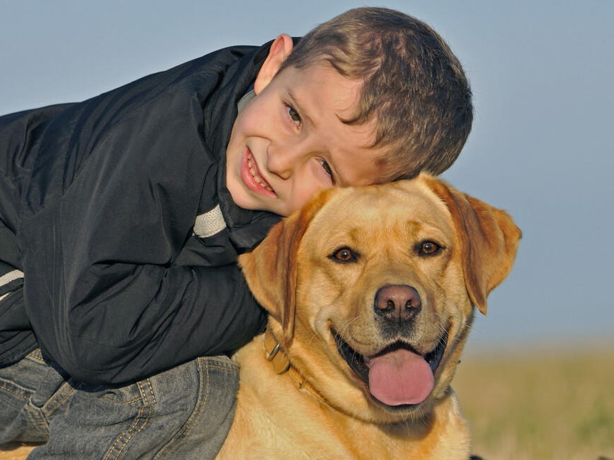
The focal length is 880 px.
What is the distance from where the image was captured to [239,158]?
4.11 m

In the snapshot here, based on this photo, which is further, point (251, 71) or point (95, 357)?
point (251, 71)

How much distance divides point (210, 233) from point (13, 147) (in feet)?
3.64

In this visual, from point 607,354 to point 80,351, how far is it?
1451cm

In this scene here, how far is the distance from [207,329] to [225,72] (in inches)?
52.9

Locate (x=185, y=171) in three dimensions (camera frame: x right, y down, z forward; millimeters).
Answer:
(-525, -253, 3801)

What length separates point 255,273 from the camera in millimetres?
4067

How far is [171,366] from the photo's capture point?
3.91 meters

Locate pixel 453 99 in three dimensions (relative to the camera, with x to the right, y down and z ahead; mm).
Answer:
(694, -623, 4231)

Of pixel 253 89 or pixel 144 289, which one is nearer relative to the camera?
pixel 144 289

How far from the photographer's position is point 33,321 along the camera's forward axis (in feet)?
12.4

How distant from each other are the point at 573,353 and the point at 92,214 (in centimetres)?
1572

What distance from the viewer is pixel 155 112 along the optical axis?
3904mm

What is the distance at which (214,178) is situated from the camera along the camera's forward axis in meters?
3.99

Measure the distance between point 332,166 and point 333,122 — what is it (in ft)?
0.78

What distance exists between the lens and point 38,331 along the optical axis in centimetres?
377

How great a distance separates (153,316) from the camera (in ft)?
12.2

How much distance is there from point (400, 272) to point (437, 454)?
3.02ft

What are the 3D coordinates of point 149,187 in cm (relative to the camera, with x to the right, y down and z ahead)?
(-66, -18, 371)

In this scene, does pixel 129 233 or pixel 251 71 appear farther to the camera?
pixel 251 71

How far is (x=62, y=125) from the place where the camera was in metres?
4.35
